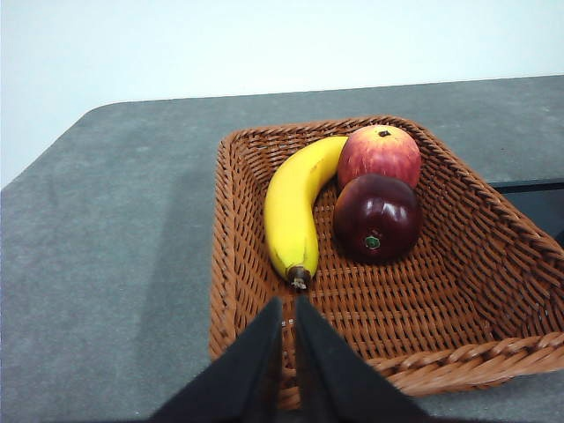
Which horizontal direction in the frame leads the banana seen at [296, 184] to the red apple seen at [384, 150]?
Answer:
right
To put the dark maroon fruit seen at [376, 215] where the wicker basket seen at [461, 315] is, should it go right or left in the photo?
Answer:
right
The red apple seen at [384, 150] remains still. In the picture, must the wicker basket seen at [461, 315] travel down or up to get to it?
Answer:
up
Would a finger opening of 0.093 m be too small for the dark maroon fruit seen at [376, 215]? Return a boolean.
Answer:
false
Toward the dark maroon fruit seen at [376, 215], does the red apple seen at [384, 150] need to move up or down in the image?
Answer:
down
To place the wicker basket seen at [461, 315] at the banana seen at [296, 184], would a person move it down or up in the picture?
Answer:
up
